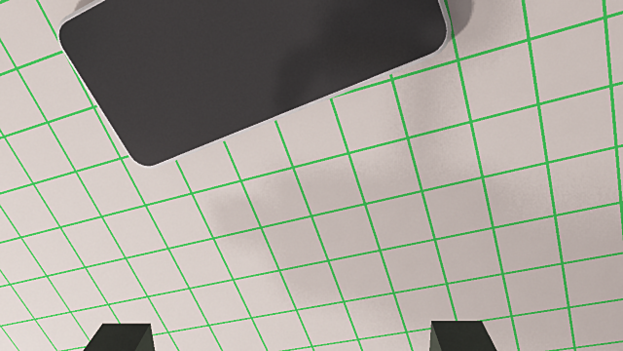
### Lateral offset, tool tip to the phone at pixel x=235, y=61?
2.8 cm left

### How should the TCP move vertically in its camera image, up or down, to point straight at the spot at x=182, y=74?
up

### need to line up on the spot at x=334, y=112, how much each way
1.3 cm right; 3.8 cm up

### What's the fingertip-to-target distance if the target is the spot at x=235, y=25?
12.3 cm

